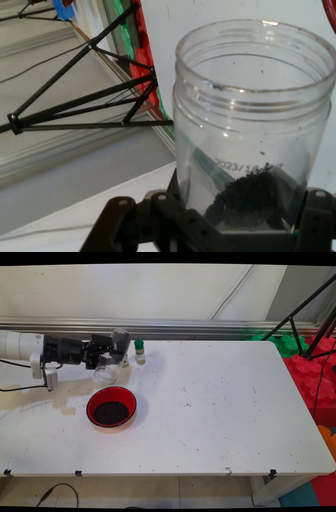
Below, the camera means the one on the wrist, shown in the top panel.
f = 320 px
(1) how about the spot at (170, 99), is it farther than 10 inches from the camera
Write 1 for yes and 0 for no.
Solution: 1
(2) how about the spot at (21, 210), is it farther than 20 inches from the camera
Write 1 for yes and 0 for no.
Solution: 1
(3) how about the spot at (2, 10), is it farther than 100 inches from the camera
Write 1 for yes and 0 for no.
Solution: 1
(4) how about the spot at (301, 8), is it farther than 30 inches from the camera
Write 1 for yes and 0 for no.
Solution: 0
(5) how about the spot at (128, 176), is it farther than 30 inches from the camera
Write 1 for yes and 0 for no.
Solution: 1
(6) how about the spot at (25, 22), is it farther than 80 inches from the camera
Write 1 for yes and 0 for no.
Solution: 1
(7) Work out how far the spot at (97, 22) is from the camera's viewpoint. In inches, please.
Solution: 55.1 inches
